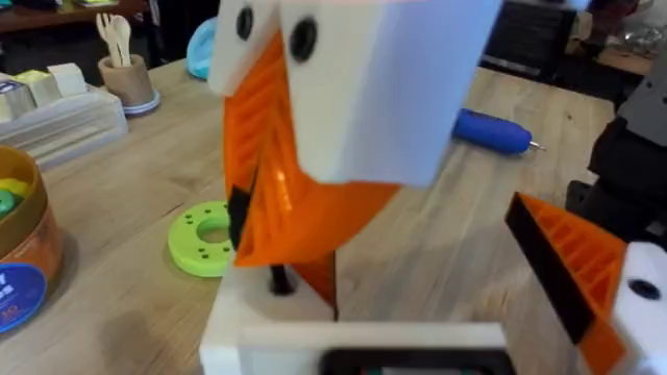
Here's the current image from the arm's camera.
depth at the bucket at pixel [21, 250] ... 260 millimeters
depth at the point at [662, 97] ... 306 millimeters
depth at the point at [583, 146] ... 612 millimeters
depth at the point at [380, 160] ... 93 millimeters
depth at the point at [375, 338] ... 97 millimeters
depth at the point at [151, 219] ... 391 millimeters
